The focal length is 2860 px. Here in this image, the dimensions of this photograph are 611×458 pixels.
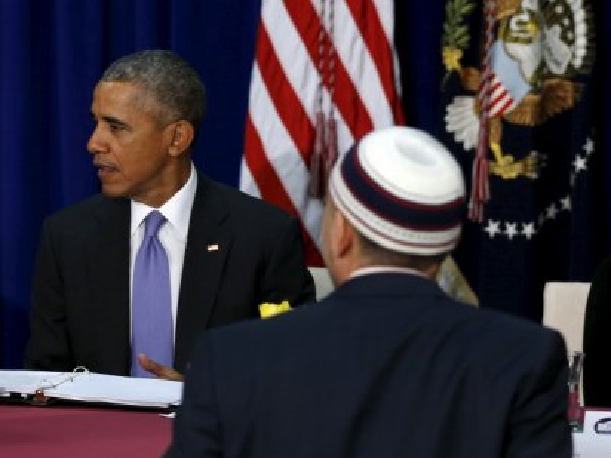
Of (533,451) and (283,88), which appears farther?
(283,88)

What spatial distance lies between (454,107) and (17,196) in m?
1.81

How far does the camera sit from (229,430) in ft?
12.6

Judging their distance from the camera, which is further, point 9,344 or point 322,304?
point 9,344

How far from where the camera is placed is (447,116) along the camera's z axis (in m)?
9.17

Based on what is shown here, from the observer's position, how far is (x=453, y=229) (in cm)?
399

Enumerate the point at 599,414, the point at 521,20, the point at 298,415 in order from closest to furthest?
the point at 298,415 → the point at 599,414 → the point at 521,20

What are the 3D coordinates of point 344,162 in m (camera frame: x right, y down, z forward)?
(0.05, -0.09, 4.00)

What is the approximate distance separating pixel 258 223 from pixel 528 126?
63.4 inches

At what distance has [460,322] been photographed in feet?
12.7

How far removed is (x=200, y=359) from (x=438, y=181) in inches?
16.0

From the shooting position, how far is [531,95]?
899 cm

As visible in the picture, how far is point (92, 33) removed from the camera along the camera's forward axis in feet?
32.4

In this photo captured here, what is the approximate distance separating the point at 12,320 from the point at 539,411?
6.58m

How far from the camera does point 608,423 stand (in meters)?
5.52

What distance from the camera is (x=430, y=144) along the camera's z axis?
4.05 m

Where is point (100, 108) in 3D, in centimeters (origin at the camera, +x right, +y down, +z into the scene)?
(-57, -33, 789)

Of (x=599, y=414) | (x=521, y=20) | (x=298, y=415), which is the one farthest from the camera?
(x=521, y=20)

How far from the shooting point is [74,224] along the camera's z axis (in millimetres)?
7655

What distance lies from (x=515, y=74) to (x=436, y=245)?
5074 mm

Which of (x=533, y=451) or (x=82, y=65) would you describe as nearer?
(x=533, y=451)

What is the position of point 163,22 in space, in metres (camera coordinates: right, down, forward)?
(-0.49, -0.71, 9.90)

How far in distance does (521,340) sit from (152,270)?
3755 millimetres
